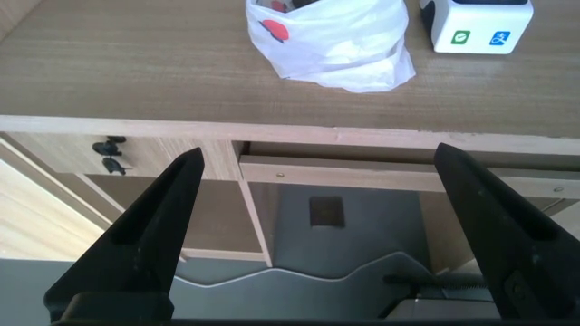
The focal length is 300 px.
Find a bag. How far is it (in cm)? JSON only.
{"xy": [331, 43], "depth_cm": 25.1}
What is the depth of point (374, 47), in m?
0.258
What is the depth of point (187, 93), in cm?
31.2
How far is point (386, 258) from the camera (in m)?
0.821
